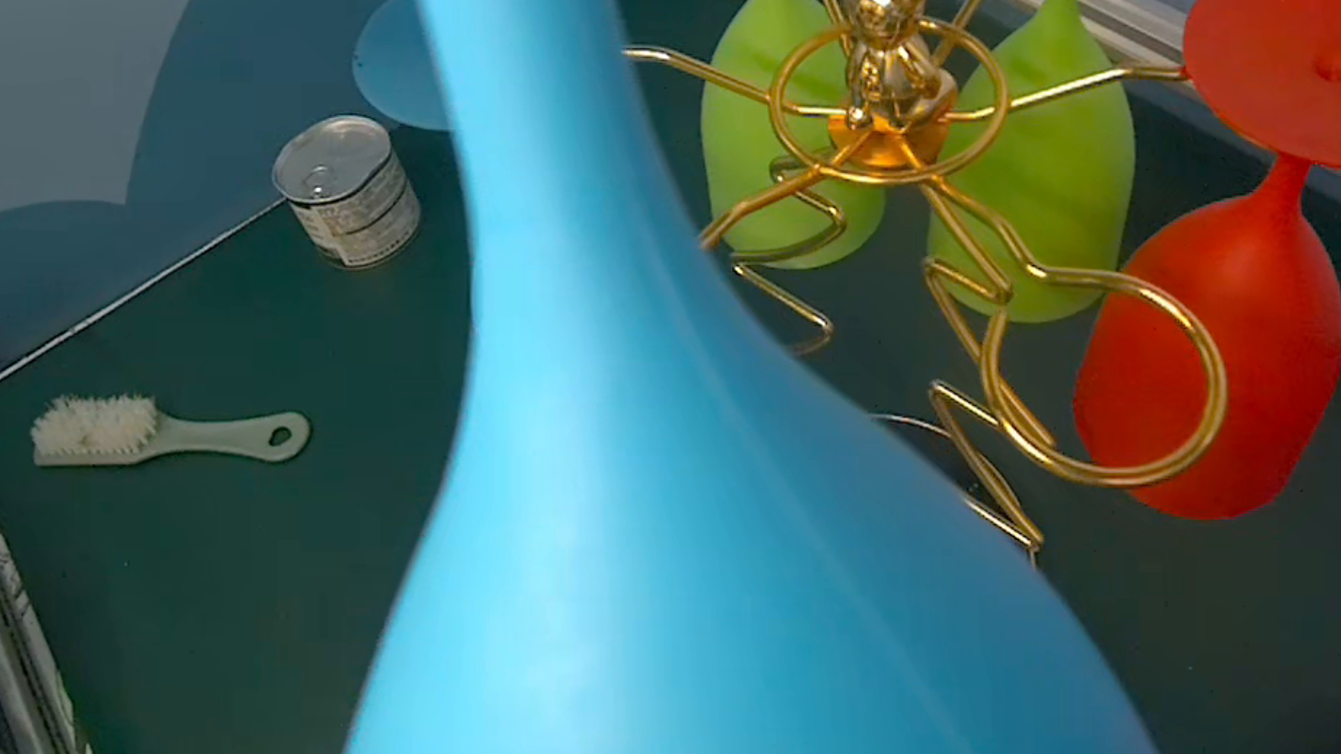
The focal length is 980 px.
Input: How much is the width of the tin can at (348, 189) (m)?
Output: That'd be about 0.073 m.
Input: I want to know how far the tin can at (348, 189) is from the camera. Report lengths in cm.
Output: 63.2 cm.
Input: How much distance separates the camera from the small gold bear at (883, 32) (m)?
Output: 0.256 m from the camera.
